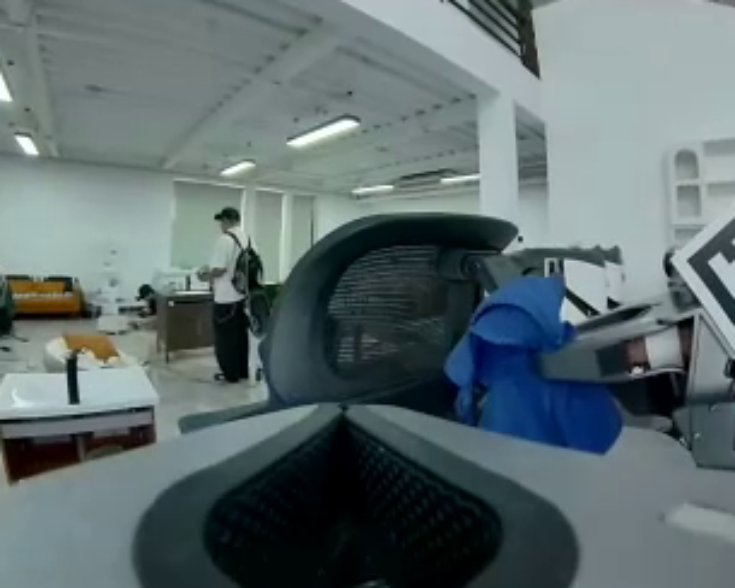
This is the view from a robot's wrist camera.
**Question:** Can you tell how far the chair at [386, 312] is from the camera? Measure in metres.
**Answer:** 0.33m.

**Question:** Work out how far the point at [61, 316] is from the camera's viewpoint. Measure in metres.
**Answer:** 5.02m.

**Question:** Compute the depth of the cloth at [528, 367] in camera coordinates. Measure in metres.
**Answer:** 0.27m.

